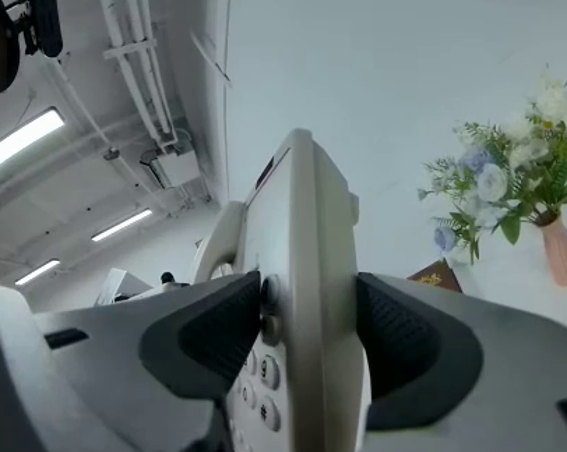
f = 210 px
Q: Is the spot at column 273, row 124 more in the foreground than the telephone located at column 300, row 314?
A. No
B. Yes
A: A. No
